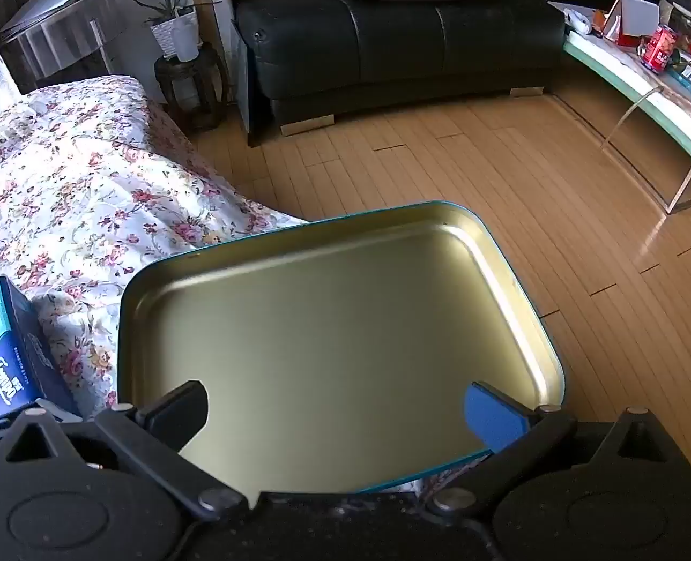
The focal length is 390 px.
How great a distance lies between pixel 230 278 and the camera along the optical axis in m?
0.309

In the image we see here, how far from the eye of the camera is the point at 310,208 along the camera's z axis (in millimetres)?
873

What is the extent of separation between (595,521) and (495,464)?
2.3 centimetres

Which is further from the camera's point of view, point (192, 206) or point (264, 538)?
point (192, 206)

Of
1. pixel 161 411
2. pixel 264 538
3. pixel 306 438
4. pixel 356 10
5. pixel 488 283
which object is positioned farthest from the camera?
pixel 356 10

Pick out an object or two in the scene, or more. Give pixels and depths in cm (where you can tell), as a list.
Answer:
- potted plant (180,30): 83.4 cm
- black sofa (410,41): 86.7 cm
- glass coffee table (662,100)
- wooden floor (491,170): 92.1 cm

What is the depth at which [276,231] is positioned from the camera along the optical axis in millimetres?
302

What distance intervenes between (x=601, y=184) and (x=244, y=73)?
0.970 meters

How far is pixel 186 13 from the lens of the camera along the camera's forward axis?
85.5 cm

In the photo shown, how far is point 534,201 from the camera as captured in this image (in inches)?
33.81

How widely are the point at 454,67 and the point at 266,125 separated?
544 mm

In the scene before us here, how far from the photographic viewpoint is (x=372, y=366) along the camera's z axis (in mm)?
269

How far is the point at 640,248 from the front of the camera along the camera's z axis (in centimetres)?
76.8

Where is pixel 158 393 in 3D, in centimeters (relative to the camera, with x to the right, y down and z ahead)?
(-13.2, 8.0, 25.3)

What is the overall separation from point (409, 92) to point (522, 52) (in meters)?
0.386

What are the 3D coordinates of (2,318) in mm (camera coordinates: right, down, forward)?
(-265, 28, 224)

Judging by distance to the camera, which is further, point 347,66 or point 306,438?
point 347,66

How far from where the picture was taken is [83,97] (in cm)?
54.7
